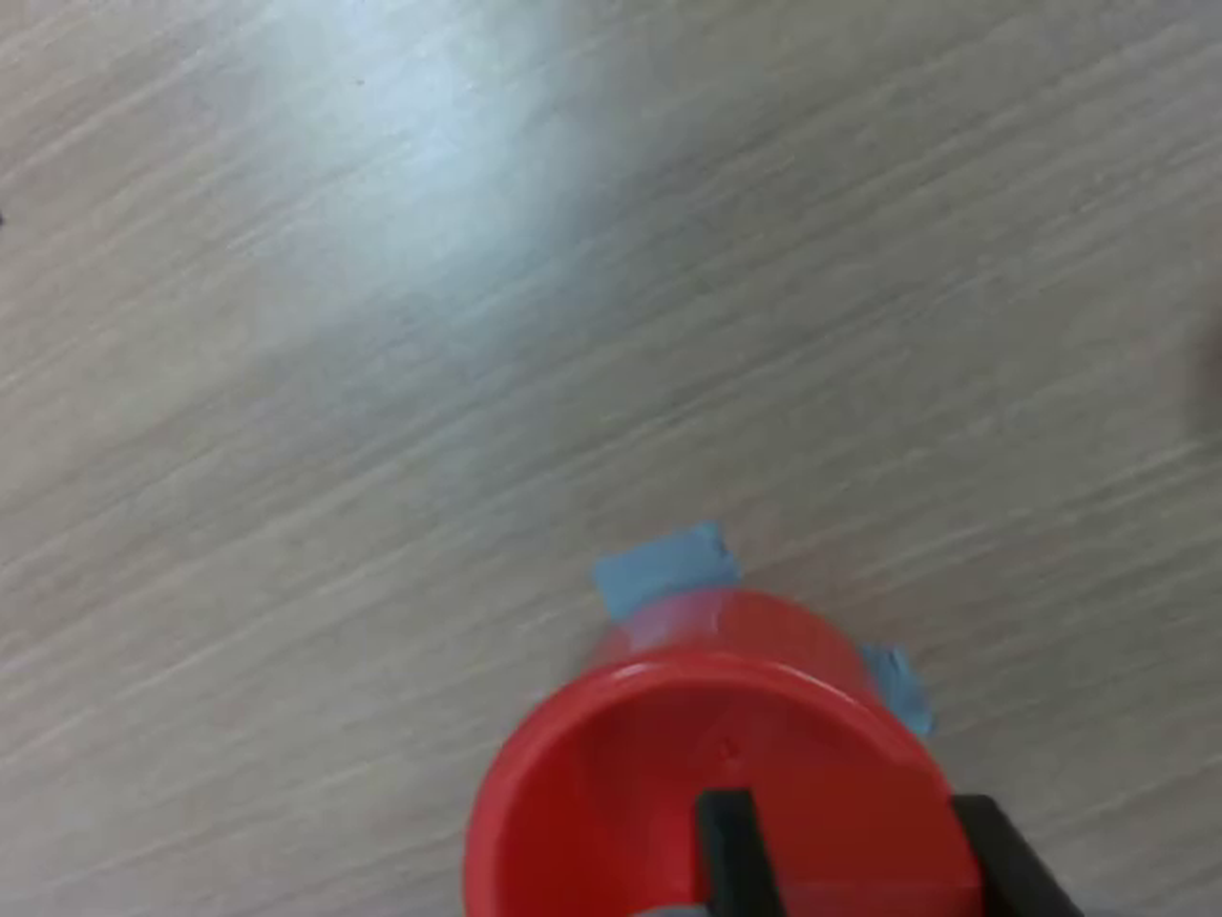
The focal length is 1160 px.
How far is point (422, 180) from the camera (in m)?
0.277
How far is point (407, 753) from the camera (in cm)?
30.4
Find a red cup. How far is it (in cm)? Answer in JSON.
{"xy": [701, 726], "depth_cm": 28.7}
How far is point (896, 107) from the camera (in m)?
0.261
